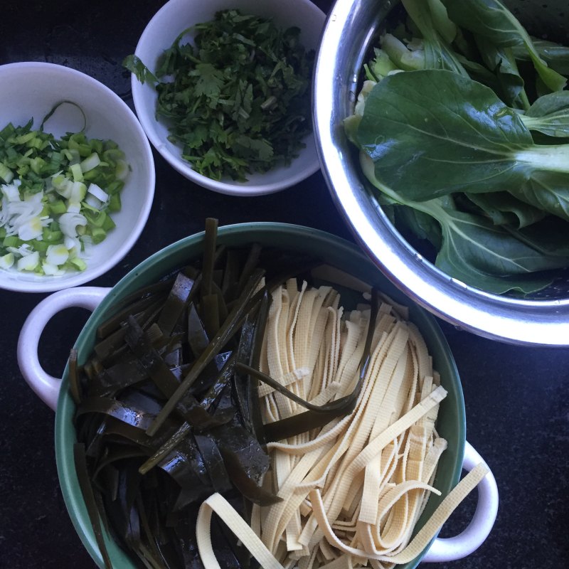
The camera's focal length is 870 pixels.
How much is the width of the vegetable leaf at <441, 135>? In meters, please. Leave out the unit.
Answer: 0.068
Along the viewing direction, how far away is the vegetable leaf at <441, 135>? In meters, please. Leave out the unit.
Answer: 0.460
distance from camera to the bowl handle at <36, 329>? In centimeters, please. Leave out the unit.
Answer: 48.3
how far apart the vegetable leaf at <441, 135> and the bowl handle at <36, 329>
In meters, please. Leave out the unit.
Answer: 0.245
